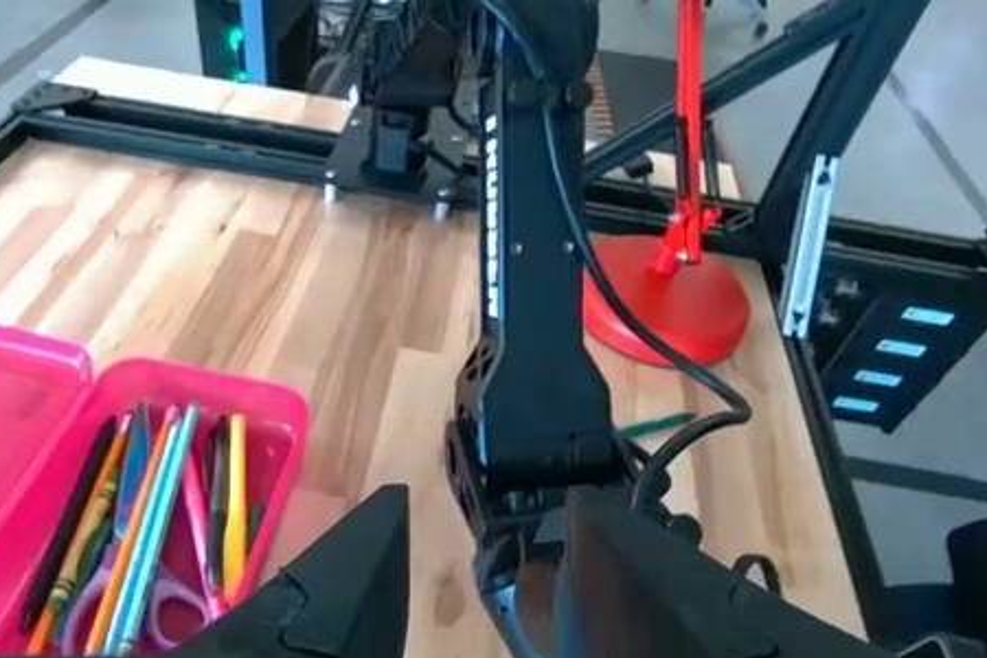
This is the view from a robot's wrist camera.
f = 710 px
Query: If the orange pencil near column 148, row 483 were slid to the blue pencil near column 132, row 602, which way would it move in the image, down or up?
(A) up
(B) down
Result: B
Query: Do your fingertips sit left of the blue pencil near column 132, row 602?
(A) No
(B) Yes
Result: A
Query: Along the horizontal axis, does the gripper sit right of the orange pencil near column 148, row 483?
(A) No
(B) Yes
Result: B
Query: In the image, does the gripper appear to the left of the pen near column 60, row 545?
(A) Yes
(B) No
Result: B
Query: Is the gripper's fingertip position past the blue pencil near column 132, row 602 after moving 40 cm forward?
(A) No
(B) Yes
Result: B
